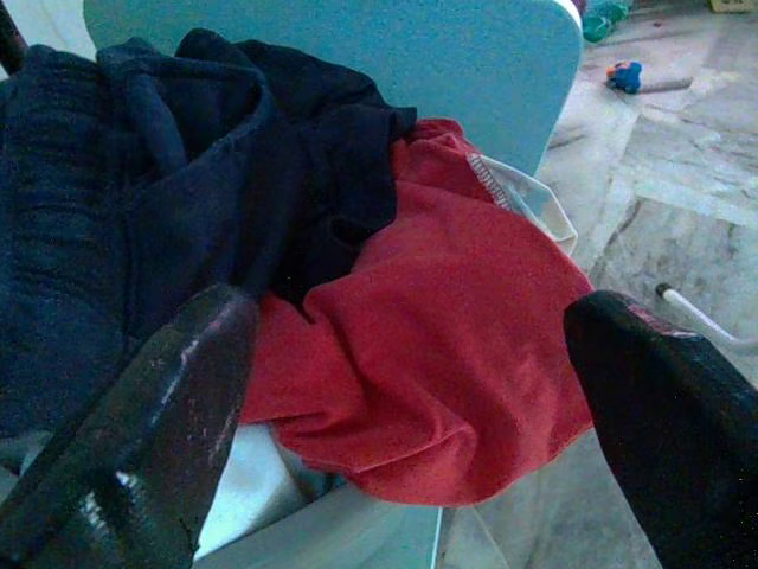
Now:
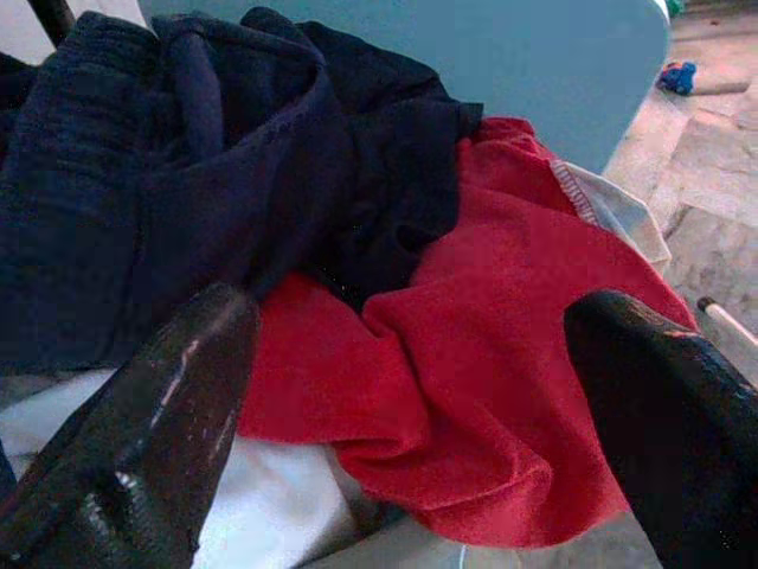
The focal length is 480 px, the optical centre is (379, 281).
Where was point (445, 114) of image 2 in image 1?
[382, 119]
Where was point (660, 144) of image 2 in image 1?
[613, 140]
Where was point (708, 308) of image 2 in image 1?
[665, 293]
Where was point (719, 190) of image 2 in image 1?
[670, 181]
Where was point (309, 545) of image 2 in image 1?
[255, 515]
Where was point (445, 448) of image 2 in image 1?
[379, 419]
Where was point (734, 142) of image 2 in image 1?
[681, 136]
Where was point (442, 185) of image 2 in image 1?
[377, 183]
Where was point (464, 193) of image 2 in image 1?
[398, 190]
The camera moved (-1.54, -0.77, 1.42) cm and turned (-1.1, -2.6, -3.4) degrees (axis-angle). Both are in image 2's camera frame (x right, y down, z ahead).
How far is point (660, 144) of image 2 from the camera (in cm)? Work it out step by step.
Same point in image 1: (613, 140)
Lens distortion: small
Corrected for the turn = (613, 140) rotated by (1.1, 2.6, 3.4) degrees = (651, 142)
Shift in x = 651 - 660 = -9 px, too small to triangulate
Estimated depth: about 114.4 cm
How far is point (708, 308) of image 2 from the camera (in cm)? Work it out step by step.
Same point in image 1: (665, 293)
Lens distortion: small
Corrected for the turn = (665, 293) rotated by (1.1, 2.6, 3.4) degrees = (694, 302)
Shift in x = 694 - 708 = -14 px
Pixels from centre = 694 - 379 = 315 px
Depth = (focal length * move right - pixels from centre * move ahead) / shift = (480 * (-1.54) - 315 * 1.42) / (-14) = (-739.2 - 447.3) / (-14) = -1186.5 / (-14) = 84.8 cm
